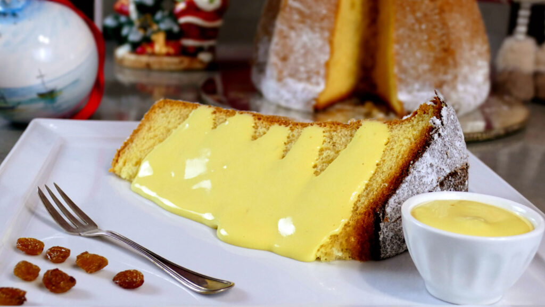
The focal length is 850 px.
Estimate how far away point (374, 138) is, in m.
0.520
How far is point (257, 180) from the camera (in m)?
0.535
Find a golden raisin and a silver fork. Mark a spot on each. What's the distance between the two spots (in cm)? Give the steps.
Golden raisin: pixel (58, 281), depth ≈ 43.7 cm
Silver fork: pixel (155, 258), depth ≈ 46.9 cm
Gap across the image ≈ 4.6 cm
Depth gap = 46.9 - 43.7 = 3.2 cm
Straight-line distance = √(gap across the image² + depth gap²) = √(4.6² + 3.2²) = 5.6 cm
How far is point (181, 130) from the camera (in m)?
0.598
